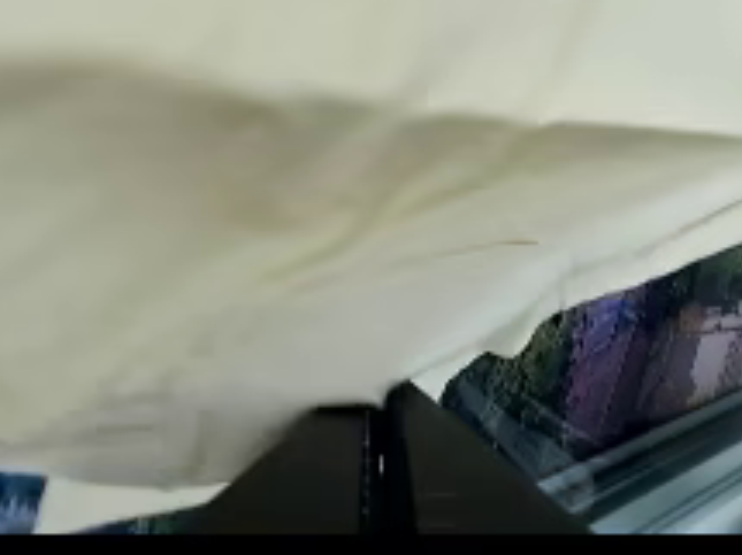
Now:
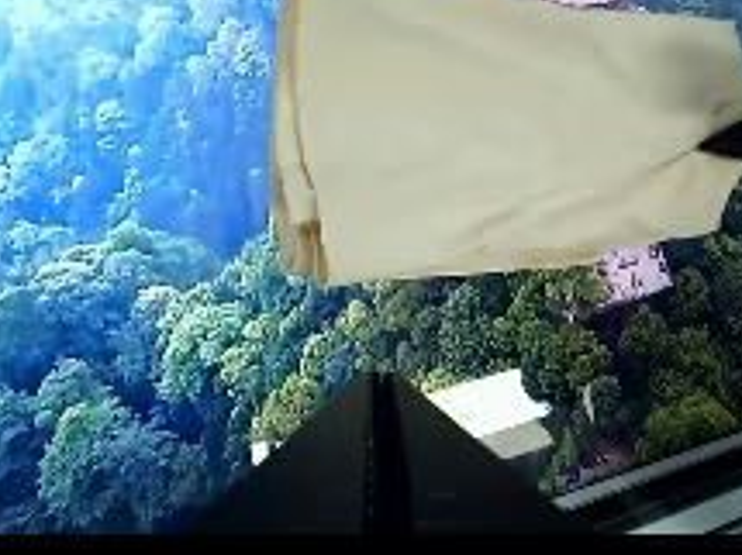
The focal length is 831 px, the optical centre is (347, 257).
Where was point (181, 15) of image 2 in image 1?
out of view
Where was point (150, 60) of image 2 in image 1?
out of view
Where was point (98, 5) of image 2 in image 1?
out of view
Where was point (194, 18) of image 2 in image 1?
out of view
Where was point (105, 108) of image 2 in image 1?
out of view
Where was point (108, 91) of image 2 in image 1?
out of view
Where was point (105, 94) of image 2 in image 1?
out of view
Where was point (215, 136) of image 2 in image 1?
out of view
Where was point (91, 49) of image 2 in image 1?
out of view
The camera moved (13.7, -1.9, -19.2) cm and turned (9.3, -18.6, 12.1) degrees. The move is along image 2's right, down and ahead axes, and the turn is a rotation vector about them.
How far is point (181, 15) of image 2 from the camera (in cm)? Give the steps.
In image 1: out of view, so can't triangulate
Depth ≈ 28.7 cm
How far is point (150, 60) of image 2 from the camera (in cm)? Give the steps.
In image 1: out of view, so can't triangulate
Depth ≈ 28.3 cm
